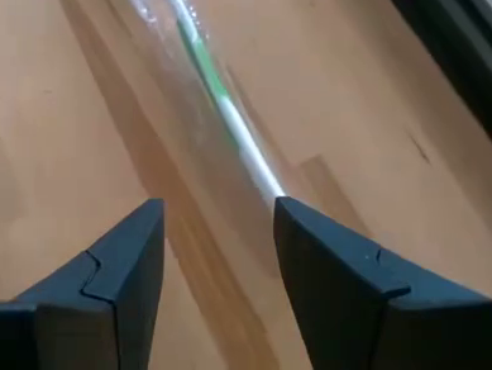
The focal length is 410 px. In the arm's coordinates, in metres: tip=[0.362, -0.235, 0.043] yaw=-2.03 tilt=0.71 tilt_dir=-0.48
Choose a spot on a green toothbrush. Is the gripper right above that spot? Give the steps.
Green toothbrush: pixel (185, 31)
Spot straight below the gripper: (213, 232)
Offset right in the image ≈ -0.011 m
Offset up in the image ≈ 0.081 m
Image right, in the arm's axes = (cos(yaw), sin(yaw)) = (cos(-2.03), sin(-2.03)) = (-0.443, -0.896)
Image up, in the arm's axes = (-sin(yaw), cos(yaw)) = (0.896, -0.443)
Move = offset right × image right + offset up × image up = -0.011 × (-0.443, -0.896) + 0.081 × (0.896, -0.443) = (0.077, -0.026) m
Target = tip + move = (0.362, -0.235) + (0.077, -0.026) = (0.439, -0.261) m
Length of the move = √(0.077² + (-0.026)²) = 0.081 m
Lined up (within 0.02 m)? 0.081 ≥ 0.02, so no
